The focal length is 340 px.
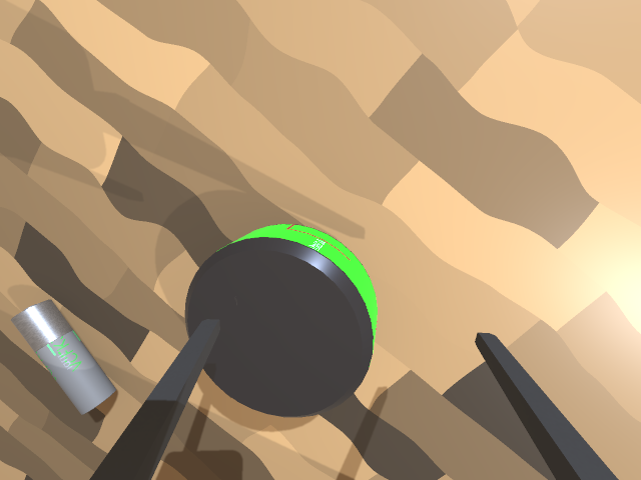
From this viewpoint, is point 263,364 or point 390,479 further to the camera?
point 390,479

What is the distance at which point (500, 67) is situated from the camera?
5.07 inches

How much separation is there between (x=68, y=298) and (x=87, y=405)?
0.065m

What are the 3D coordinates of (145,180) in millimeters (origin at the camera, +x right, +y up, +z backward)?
(-91, 31, -175)

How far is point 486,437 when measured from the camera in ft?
0.552

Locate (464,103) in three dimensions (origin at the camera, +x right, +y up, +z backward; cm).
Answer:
(5.7, 5.5, -13.4)

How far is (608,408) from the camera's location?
5.96 inches

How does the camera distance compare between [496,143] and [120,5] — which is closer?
[496,143]

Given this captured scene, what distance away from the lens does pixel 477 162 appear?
0.139m

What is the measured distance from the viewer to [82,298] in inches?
8.10

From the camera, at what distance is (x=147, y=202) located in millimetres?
178

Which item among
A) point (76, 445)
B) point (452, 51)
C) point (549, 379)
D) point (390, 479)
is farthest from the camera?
point (76, 445)

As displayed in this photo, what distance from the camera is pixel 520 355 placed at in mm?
154

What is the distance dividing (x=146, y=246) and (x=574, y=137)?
20.6 cm

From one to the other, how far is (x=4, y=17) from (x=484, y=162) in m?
0.243

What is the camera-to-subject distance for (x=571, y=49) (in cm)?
12.2

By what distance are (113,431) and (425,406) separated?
0.208 m
